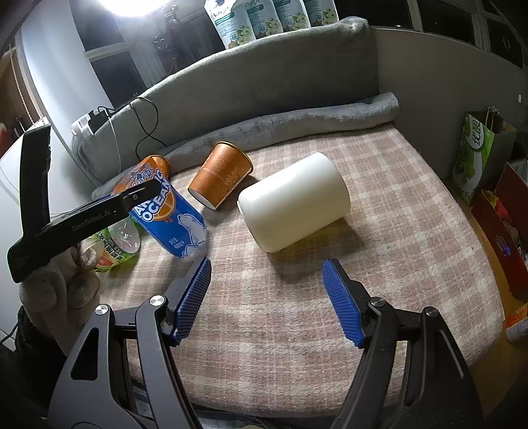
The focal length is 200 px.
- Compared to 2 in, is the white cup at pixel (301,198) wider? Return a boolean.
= true
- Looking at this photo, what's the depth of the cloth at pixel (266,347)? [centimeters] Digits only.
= 14.8
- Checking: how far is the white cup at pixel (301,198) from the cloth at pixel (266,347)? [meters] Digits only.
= 0.135
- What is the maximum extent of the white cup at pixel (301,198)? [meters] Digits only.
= 0.095
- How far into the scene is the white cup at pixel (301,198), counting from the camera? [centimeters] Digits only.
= 17.2
